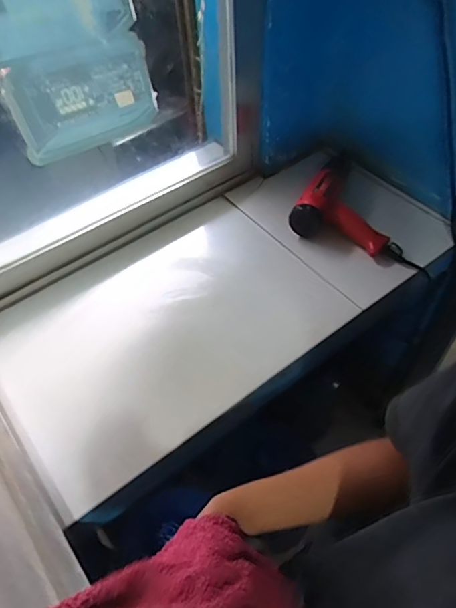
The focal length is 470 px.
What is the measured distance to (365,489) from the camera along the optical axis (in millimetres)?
480

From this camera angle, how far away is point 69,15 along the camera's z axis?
648 mm

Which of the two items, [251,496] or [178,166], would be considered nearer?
[251,496]

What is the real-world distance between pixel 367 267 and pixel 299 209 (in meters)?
0.170

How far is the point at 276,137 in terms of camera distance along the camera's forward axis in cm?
101.3

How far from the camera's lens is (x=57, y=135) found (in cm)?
74.1

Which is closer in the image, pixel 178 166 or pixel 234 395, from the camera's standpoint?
pixel 234 395

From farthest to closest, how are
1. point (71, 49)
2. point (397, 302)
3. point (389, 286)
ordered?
point (397, 302) → point (389, 286) → point (71, 49)

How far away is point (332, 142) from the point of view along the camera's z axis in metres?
1.048

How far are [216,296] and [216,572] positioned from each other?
52.8 cm

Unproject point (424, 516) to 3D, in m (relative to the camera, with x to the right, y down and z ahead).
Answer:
(0.128, 0.139, 0.305)

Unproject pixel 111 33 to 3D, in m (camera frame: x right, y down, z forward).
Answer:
(-0.173, -0.401, 0.691)

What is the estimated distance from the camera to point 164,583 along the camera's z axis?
40.9 centimetres

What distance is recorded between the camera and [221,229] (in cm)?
96.2

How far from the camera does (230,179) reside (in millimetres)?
1036

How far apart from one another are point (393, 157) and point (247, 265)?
368mm

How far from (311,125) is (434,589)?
0.919 meters

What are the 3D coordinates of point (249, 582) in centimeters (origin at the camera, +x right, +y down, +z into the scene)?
(1.9, 24.8, 41.5)

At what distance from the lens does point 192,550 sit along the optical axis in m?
0.429

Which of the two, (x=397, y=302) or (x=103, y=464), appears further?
(x=397, y=302)

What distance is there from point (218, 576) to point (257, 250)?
0.624 meters

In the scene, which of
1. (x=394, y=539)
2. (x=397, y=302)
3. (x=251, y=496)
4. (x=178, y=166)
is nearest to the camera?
(x=394, y=539)

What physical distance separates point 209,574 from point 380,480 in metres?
0.193
